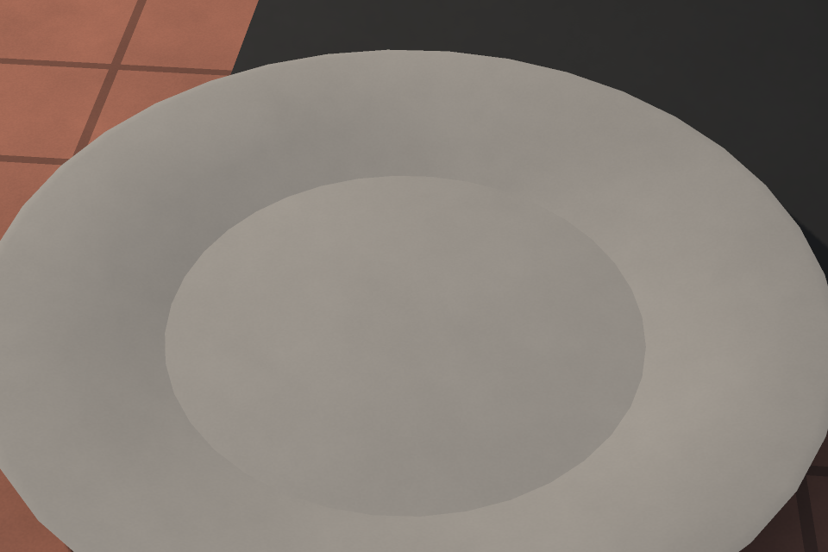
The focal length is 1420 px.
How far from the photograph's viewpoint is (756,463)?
1.194 feet

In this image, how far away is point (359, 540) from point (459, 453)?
0.04 metres

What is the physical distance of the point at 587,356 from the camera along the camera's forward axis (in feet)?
1.34

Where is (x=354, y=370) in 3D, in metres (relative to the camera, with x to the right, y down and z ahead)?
(-0.017, 0.027, 0.404)

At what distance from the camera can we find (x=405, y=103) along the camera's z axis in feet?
1.59

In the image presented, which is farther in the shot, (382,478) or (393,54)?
(393,54)

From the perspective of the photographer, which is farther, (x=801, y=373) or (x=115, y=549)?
(x=801, y=373)

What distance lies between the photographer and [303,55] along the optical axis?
52.7cm

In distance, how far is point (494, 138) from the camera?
1.557ft

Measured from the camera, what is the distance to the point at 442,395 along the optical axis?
39.7 cm

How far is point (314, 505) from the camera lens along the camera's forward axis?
0.37m

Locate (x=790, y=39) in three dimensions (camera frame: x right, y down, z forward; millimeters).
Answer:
(143, -90, 539)

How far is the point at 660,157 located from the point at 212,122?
0.15 meters

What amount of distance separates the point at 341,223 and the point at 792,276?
0.14 m

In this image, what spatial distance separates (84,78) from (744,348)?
0.26 metres

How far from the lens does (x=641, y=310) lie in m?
0.42

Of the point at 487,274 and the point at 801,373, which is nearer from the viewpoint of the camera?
the point at 801,373
